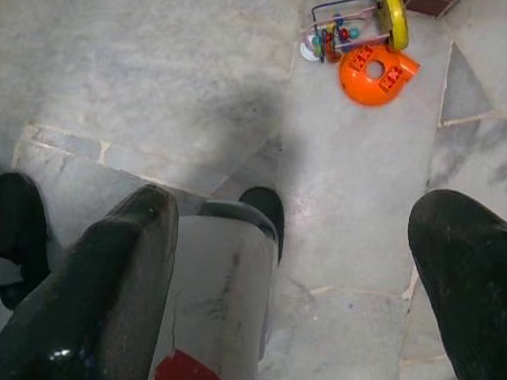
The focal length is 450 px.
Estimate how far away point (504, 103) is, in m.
0.632
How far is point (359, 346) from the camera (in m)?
0.640
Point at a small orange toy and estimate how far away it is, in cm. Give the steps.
Position in the image: (368, 90)
Edges: (351, 51), (398, 93)
Size in pixels = sqrt((398 - 351)^2 + (93 - 51)^2) = 63 px
Physical size: about 8.5 cm
Depth = focal length * physical size / size in pixels = 450 * 8.5 / 63 = 60.7 cm
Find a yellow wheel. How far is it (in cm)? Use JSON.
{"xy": [392, 12], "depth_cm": 54.4}
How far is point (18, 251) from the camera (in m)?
0.608
